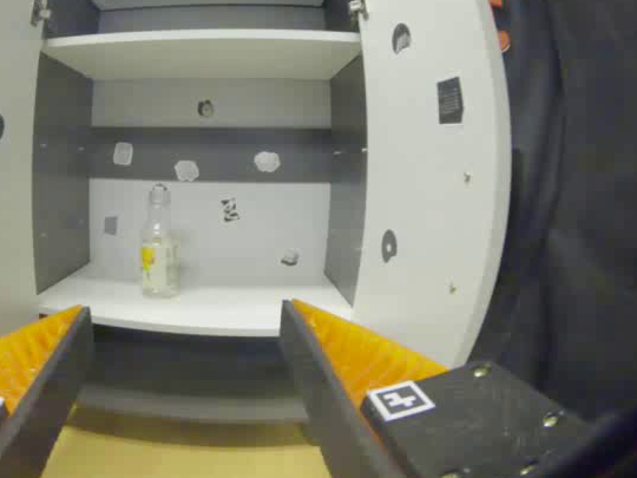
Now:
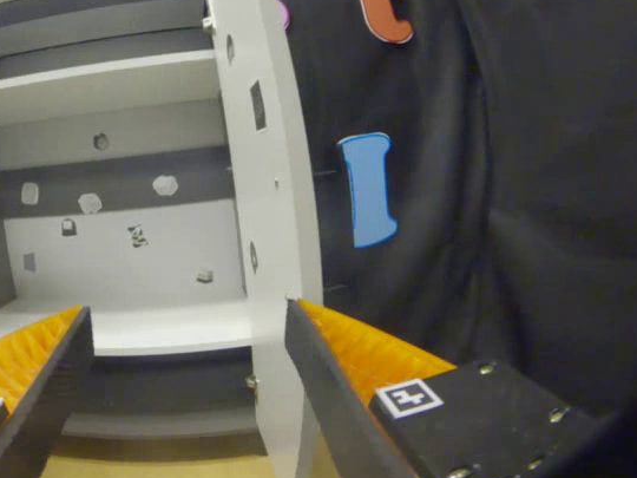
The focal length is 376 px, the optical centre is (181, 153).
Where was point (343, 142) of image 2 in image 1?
hidden
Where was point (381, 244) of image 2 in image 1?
hidden
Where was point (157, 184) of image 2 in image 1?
[259, 159]
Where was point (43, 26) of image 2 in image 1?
out of view
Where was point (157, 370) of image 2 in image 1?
[226, 348]
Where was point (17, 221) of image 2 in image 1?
[104, 181]
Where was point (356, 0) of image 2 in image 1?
hidden
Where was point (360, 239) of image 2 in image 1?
hidden
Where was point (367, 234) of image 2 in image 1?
hidden
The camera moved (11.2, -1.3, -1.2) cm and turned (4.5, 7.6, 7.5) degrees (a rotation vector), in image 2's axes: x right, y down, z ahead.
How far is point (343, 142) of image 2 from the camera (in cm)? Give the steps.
Same point in image 1: hidden, so can't triangulate
Depth ≈ 86.1 cm
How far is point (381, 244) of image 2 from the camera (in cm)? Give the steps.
Same point in image 1: hidden, so can't triangulate
Depth ≈ 84.4 cm
